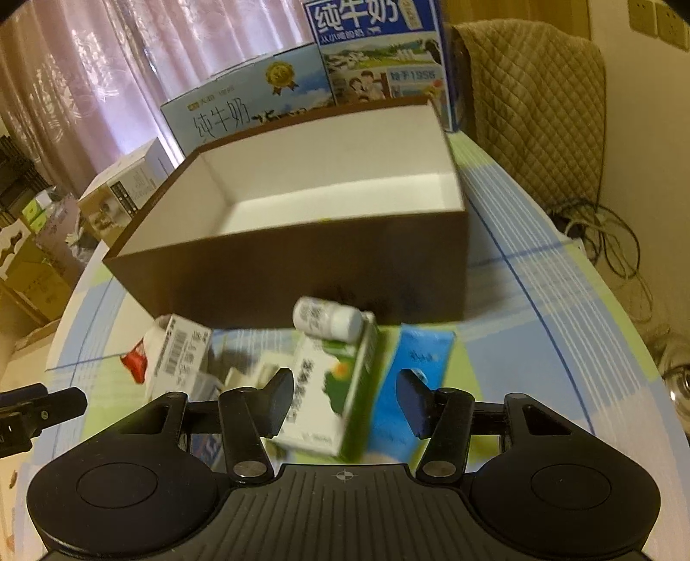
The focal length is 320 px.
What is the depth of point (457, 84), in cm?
44.2
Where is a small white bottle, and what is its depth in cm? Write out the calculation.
Pixel: (328, 319)
Opposite edges: (292, 313), (363, 328)
Size in the image = √((363 − 292)² + (328 − 313)²) = 73 px
Real size ≈ 5.3 cm
Depth = focal length × real size ÷ size in the image = 320 × 5.3 ÷ 73 = 23.2 cm
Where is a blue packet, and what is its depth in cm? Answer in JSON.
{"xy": [422, 347], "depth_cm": 25.2}
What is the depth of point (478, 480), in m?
0.052
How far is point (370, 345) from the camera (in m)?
0.244
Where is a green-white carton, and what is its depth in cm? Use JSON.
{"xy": [328, 393], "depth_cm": 21.7}
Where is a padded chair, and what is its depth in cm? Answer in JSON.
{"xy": [539, 112], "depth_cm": 51.8}
